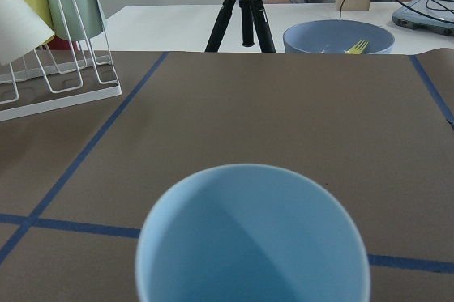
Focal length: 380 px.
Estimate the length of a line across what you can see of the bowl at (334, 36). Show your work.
True span ≈ 19.6 cm
Opposite edges: (283, 35), (393, 37)
Span in pixels = √((393 − 283)² + (37 − 35)²) = 110 px
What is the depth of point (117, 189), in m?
0.364
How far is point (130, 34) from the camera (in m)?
1.061
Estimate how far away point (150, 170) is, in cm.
38.5
